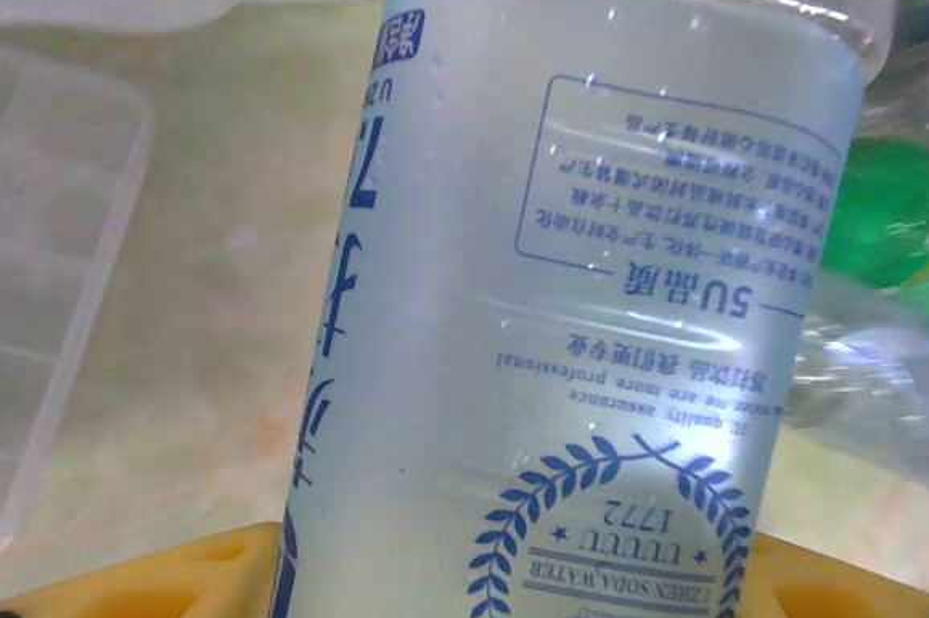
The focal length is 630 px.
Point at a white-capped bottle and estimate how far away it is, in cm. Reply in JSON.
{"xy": [608, 126], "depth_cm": 5.5}
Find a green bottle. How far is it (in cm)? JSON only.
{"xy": [904, 225], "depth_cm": 20.7}
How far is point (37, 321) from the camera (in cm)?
16.4
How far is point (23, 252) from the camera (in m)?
0.166
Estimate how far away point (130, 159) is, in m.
0.184
